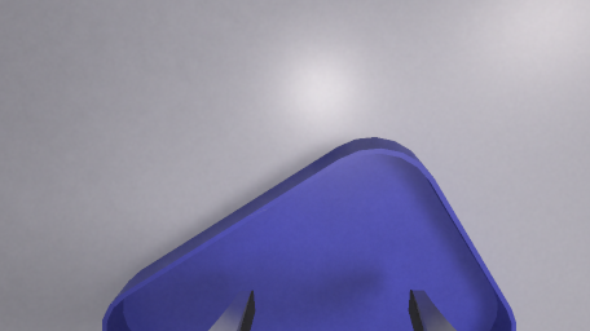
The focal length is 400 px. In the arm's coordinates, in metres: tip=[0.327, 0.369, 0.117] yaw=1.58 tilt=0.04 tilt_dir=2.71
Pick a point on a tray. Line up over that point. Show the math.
Tray: at (318, 296)
Going straight down, the gripper lands at: (330, 272)
Offset right in the image ≈ -0.005 m
Offset up in the image ≈ -0.014 m
Image right, in the arm's axes = (cos(yaw), sin(yaw)) = (cos(1.58), sin(1.58)) = (-0.009, 1.000)
Image up, in the arm's axes = (-sin(yaw), cos(yaw)) = (-1.000, -0.009)
Move = offset right × image right + offset up × image up = -0.005 × (-0.009, 1.000) + (-0.014) × (-1.000, -0.009) = (0.014, -0.005) m
Target = tip + move = (0.327, 0.369) + (0.014, -0.005) = (0.341, 0.364) m
Length of the move = √(0.014² + (-0.005)²) = 0.015 m
Lined up already (within 0.02 m)? 0.015 < 0.02, so yes
